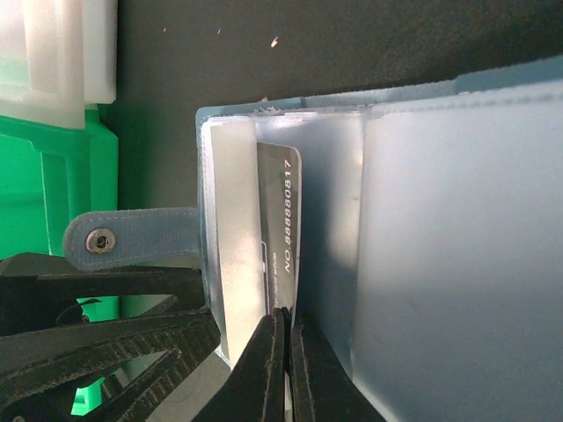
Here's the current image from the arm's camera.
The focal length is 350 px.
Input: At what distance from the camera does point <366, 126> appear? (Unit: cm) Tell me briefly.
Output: Point <366, 126> is at a depth of 7.2cm.
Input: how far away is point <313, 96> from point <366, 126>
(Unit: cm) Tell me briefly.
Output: The vector from point <366, 126> to point <313, 96> has a length of 2.6cm.
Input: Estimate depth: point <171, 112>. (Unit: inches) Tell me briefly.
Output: Point <171, 112> lies at roughly 6.3in from the camera.
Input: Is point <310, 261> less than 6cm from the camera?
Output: No.
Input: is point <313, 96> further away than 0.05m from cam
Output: Yes.
